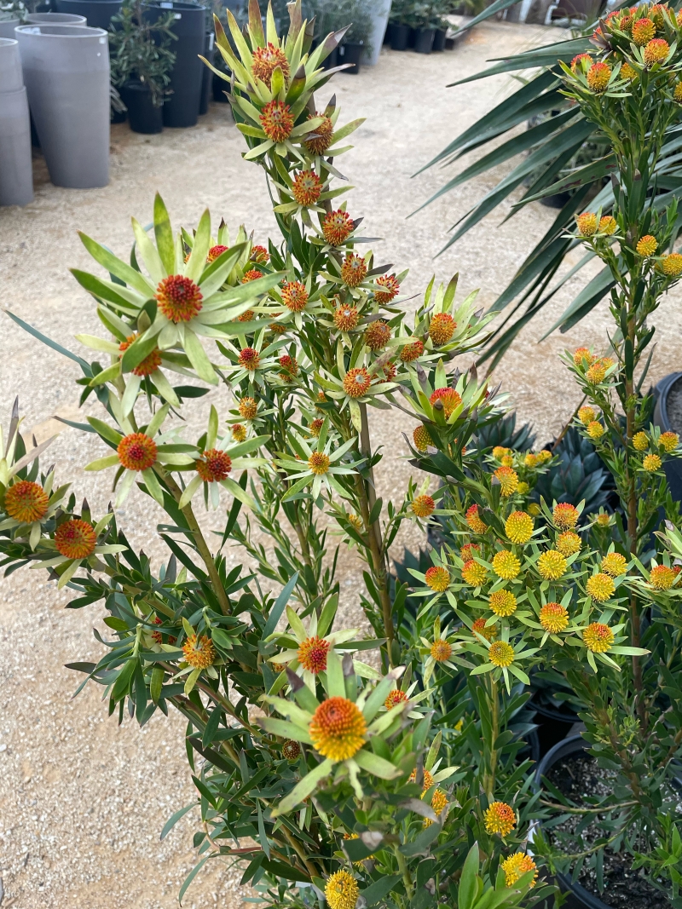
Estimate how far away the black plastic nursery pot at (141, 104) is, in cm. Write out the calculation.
Edges: (135, 80), (151, 134)
Real size: about 32.0 cm
Apparent size = sqrt((151 - 135)^2 + (134 - 80)^2) = 56 px
Focal length: about 700 px
Distance = focal length * real size / apparent size = 700 * 32.0 / 56 = 400.0 cm
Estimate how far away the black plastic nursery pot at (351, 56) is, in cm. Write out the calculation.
Edges: (352, 42), (352, 74)
Real size: about 25.9 cm
Apparent size = 74 - 42 = 32 px
Distance = focal length * real size / apparent size = 700 * 25.9 / 32 = 566.6 cm
